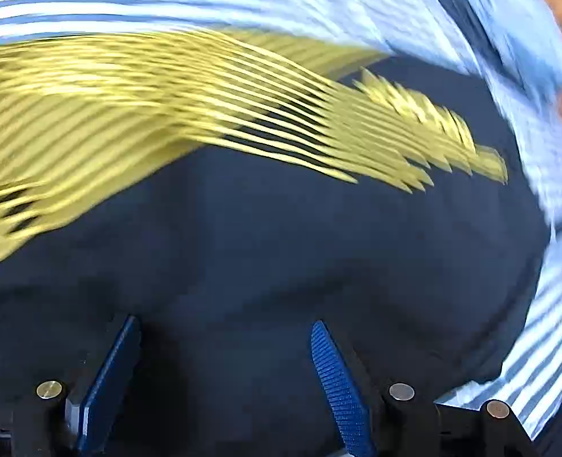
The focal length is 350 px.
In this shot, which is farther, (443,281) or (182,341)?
(443,281)

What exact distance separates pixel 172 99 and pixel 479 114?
1.025 ft

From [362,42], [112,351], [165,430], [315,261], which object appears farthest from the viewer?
[362,42]

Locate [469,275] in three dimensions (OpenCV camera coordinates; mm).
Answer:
(138, 33, 228)

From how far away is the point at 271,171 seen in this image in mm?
177

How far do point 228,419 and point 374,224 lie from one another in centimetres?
13.0

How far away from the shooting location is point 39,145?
12.7cm

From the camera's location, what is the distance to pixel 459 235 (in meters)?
0.234

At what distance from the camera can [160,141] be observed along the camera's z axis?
15.3 cm

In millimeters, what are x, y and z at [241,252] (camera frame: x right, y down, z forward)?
(-18, 11, 156)

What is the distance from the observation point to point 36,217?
0.119 meters

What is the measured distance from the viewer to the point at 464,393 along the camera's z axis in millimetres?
197

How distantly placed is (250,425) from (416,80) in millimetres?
290

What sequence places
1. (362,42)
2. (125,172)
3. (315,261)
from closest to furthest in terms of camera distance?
(125,172) < (315,261) < (362,42)

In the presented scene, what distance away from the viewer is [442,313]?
20.4 cm

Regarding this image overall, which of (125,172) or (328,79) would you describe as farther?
(328,79)

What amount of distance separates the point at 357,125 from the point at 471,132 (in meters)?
0.155

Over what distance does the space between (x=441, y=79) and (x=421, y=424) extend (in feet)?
1.078

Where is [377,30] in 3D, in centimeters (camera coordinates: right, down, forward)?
(10.5, -19.6, 30.5)

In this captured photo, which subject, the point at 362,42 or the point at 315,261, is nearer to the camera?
the point at 315,261

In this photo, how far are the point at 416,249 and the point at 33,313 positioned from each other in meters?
0.207

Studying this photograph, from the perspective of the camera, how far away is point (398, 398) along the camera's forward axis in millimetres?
76

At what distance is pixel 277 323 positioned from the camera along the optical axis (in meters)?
0.153
